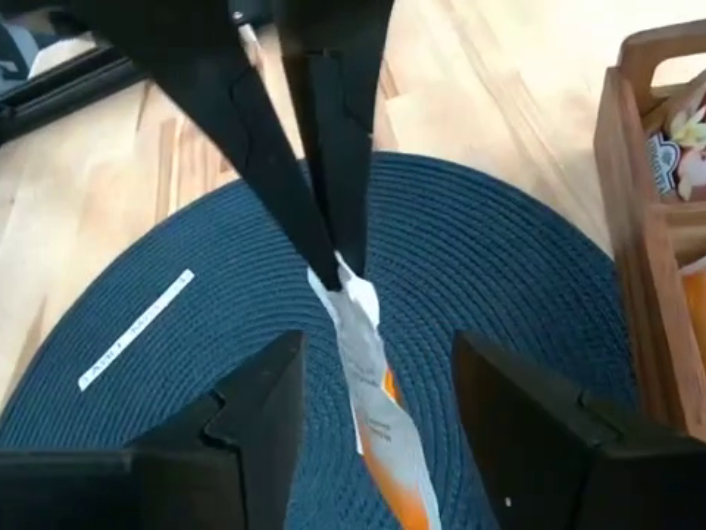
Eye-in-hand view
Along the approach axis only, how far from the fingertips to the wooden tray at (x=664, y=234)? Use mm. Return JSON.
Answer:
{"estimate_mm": 68}
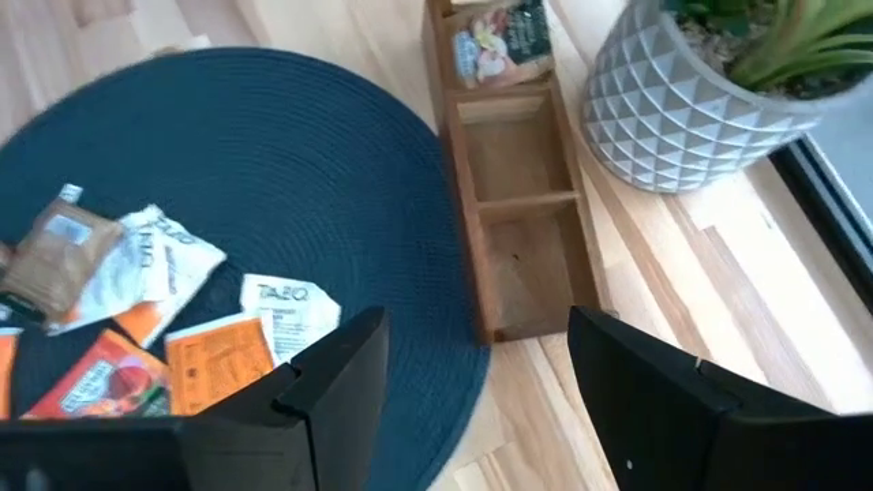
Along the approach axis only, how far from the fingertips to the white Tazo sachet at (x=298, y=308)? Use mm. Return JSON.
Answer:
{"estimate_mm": 160}
